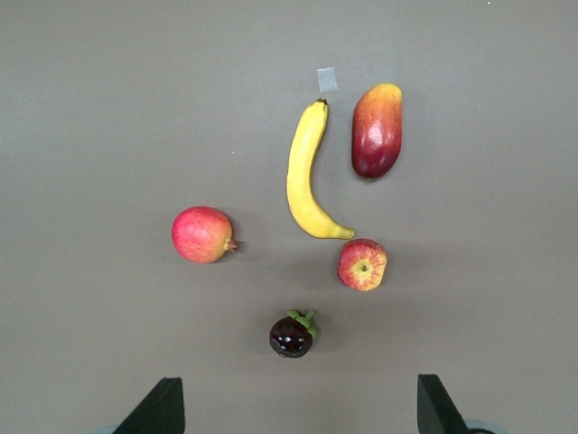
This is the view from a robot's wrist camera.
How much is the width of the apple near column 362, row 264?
Roughly 0.057 m
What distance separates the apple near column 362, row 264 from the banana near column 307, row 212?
Roughly 0.099 m
